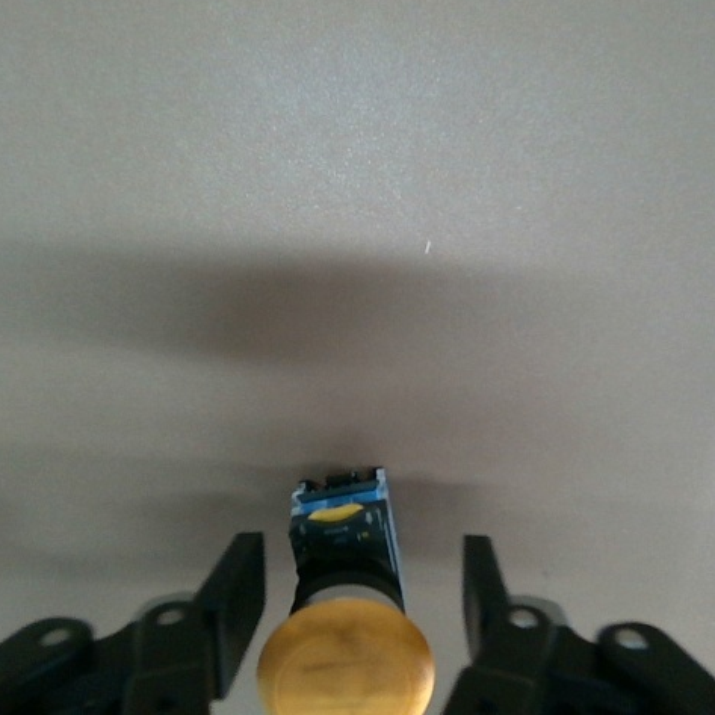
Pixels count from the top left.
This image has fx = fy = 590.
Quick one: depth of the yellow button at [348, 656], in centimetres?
11.9 cm
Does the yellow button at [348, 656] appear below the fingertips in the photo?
yes
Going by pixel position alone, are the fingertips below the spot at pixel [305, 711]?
no
